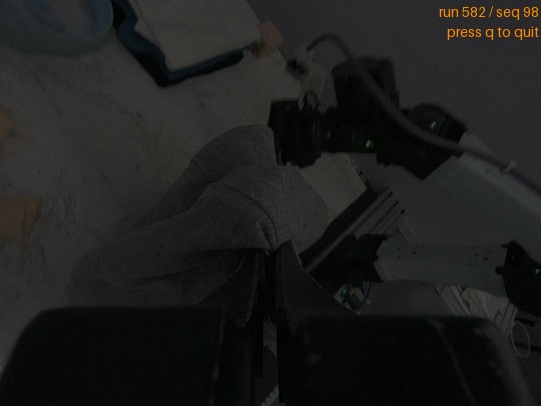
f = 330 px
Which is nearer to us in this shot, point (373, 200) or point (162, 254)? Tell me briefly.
Closer: point (162, 254)

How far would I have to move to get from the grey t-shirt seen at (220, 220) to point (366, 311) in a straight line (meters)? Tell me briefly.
Roughly 0.690m.

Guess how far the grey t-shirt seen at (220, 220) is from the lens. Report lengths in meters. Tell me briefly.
The grey t-shirt seen at (220, 220) sits about 0.133m away.

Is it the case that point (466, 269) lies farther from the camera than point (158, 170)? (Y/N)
N

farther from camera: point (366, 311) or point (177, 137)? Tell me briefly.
It's point (366, 311).

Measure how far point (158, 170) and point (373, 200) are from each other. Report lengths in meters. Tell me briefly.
Roughly 0.541m in a straight line.

